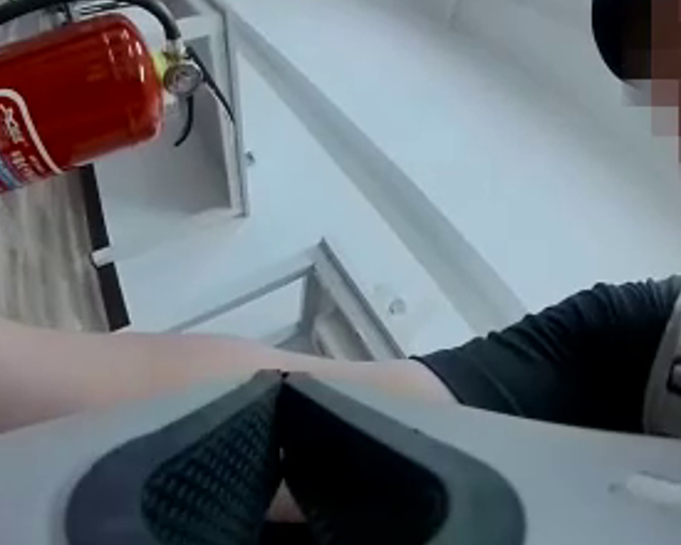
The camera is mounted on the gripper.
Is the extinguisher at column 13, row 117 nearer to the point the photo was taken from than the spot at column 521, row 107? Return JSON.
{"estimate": true}
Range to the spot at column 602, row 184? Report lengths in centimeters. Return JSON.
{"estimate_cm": 194.3}
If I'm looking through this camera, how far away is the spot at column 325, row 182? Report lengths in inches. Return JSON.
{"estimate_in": 73.1}
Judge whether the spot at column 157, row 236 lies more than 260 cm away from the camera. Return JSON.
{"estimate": false}
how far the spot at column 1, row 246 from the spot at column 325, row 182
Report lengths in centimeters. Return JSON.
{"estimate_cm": 146.7}
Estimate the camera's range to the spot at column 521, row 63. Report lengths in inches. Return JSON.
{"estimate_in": 96.0}
